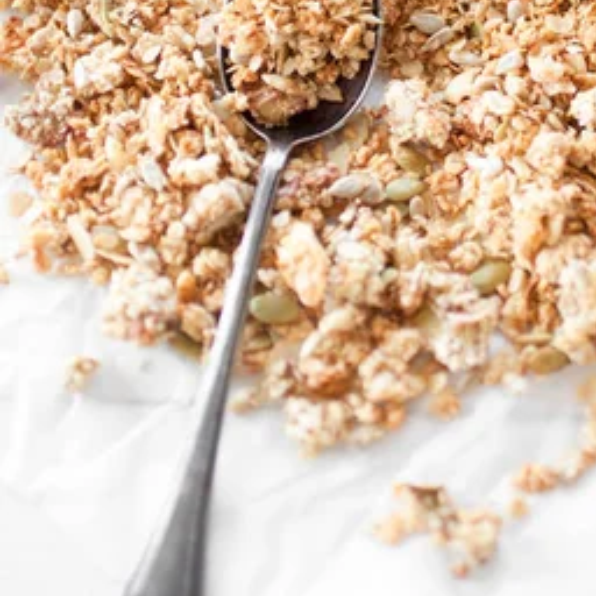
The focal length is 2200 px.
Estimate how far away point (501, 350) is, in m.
0.547
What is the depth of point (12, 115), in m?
0.577
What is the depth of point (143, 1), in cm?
58.7
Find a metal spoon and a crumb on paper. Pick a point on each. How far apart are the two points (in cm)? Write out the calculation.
Metal spoon: pixel (194, 483), depth ≈ 52.4 cm
Crumb on paper: pixel (443, 527), depth ≈ 52.6 cm
Difference across the image ≈ 6.0 cm
Depth difference = 52.6 - 52.4 = 0.2 cm
Total distance = √(difference across the image² + depth difference²) = √(6.0² + 0.2²) = 6.0 cm
